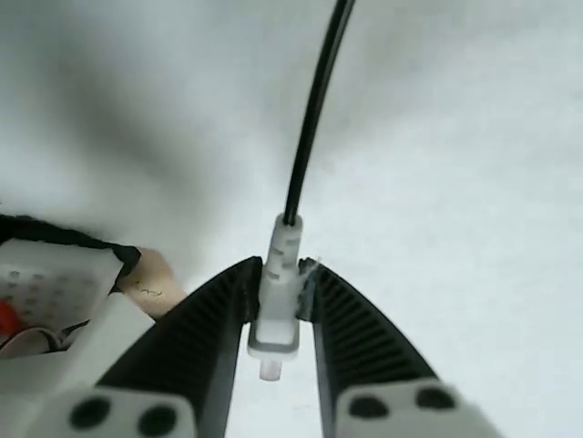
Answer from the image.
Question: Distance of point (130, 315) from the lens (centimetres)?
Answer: Around 17.8 cm

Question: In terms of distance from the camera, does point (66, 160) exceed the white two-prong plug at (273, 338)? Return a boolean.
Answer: True

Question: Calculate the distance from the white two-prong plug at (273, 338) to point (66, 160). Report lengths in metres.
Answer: Around 0.101 m

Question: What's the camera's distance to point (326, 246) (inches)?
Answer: Around 6.3 in

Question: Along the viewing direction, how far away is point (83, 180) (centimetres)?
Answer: Around 15.7 cm

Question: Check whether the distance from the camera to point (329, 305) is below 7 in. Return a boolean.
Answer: True

